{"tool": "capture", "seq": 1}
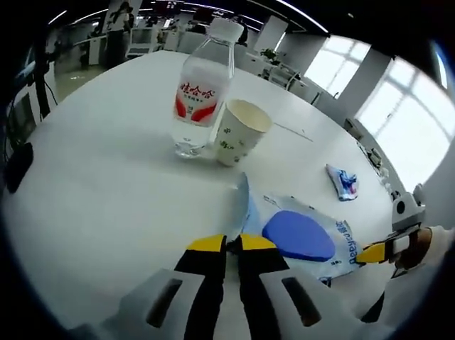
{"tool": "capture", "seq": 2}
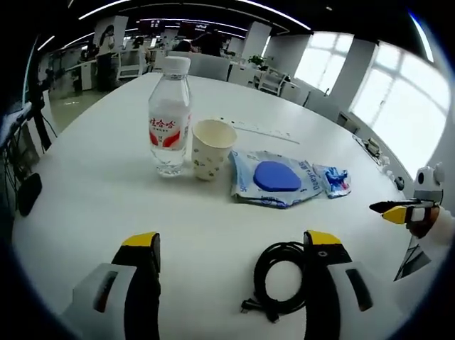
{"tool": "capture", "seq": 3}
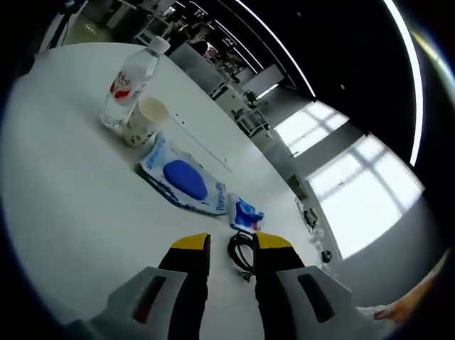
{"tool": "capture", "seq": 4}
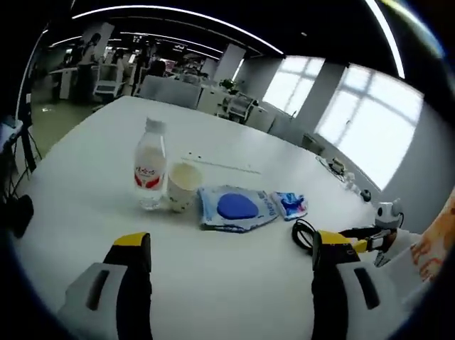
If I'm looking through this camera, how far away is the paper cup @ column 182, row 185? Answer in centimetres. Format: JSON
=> {"result_cm": 24.6}
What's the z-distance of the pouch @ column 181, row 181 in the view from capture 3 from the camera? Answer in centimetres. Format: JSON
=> {"result_cm": 28.1}
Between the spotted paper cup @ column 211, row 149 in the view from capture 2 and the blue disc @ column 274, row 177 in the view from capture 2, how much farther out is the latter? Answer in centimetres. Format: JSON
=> {"result_cm": 9.2}
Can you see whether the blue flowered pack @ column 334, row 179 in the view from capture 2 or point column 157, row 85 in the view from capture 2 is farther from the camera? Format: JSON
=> {"result": "blue flowered pack @ column 334, row 179 in the view from capture 2"}
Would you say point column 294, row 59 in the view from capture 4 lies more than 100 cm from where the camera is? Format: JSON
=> {"result": true}
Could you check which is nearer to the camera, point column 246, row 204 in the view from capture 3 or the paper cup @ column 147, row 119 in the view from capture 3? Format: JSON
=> {"result": "paper cup @ column 147, row 119 in the view from capture 3"}
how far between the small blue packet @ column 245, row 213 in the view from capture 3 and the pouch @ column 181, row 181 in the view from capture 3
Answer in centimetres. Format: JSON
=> {"result_cm": 19.3}
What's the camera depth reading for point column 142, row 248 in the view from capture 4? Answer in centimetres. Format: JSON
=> {"result_cm": 7.3}
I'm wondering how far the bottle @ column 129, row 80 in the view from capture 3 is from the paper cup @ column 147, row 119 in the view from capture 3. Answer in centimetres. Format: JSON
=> {"result_cm": 7.1}
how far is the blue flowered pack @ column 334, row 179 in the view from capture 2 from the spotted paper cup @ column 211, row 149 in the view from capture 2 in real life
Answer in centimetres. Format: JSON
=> {"result_cm": 33.1}
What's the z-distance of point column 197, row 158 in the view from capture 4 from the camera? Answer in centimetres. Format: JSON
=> {"result_cm": 47.6}
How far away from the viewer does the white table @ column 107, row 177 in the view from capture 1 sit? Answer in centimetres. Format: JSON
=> {"result_cm": 13.5}
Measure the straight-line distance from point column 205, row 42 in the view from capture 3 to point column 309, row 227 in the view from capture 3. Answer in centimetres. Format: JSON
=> {"result_cm": 294.2}
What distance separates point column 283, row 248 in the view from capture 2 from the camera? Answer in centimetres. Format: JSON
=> {"result_cm": 18.1}
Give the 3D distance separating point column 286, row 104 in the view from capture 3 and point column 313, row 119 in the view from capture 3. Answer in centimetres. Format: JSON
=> {"result_cm": 173.2}
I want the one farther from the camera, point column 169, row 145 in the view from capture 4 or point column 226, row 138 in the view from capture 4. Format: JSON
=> {"result": "point column 226, row 138 in the view from capture 4"}
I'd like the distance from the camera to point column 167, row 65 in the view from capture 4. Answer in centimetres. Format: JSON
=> {"result_cm": 237.1}
